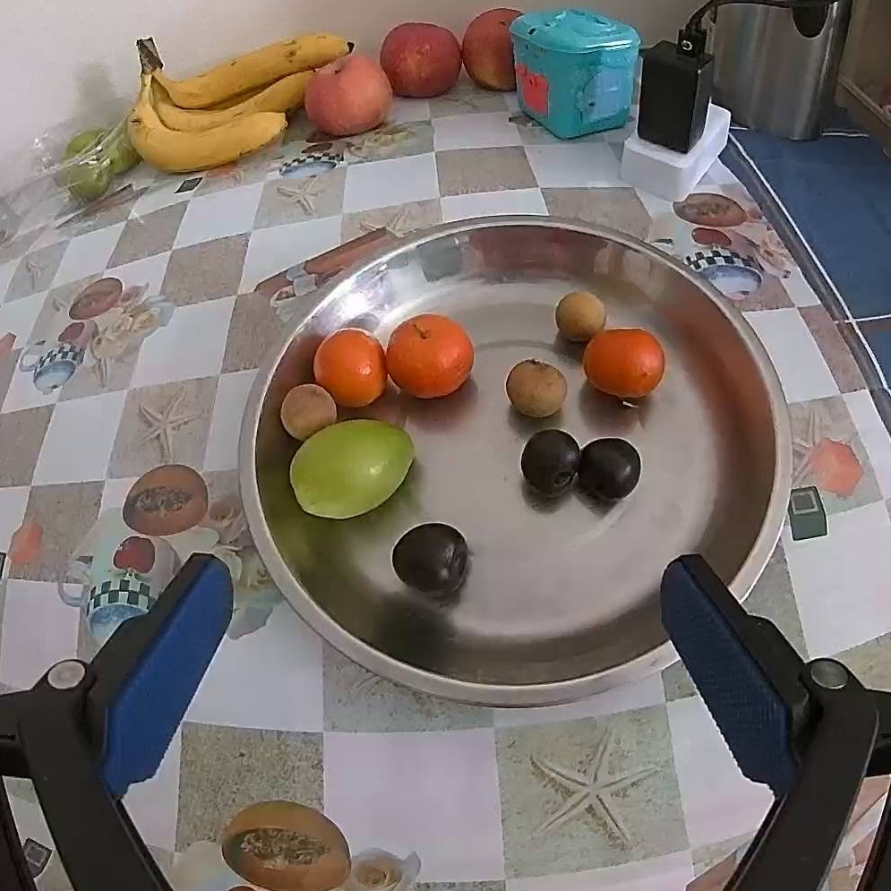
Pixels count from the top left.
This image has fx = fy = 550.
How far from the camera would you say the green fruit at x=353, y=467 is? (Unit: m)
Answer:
around 0.215 m
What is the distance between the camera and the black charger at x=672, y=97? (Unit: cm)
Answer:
around 27.9 cm
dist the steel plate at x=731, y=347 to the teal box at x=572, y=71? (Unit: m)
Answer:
around 0.233 m
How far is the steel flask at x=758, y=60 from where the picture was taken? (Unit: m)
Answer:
around 0.339 m
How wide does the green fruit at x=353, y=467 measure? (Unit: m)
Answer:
around 0.054 m
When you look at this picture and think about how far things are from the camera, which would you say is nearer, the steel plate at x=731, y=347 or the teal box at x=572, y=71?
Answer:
the steel plate
